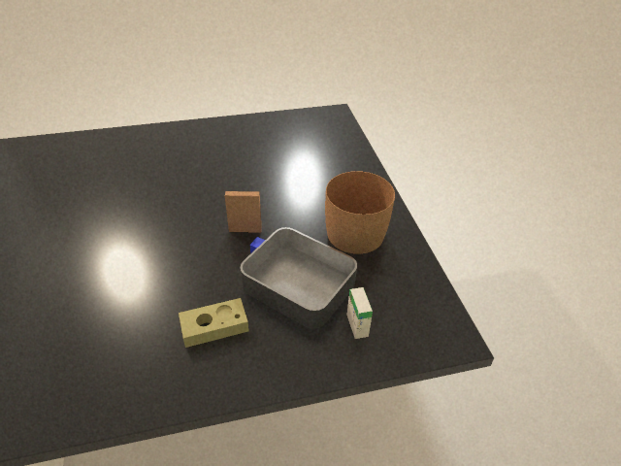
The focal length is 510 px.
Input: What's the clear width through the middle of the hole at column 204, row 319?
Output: ~2.9 cm
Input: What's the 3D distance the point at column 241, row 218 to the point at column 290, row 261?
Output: ~14.8 cm
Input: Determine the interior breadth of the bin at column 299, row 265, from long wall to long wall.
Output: ~15.1 cm
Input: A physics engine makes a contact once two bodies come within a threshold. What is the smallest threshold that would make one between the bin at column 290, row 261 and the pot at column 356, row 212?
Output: ~4.5 cm
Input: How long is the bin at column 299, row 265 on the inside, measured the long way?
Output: ~18.6 cm
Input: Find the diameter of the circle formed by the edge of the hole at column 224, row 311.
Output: ~2.9 cm
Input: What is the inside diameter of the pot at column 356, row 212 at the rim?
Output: ~14.2 cm
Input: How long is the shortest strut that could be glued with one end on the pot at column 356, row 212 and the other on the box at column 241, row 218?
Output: ~14.0 cm
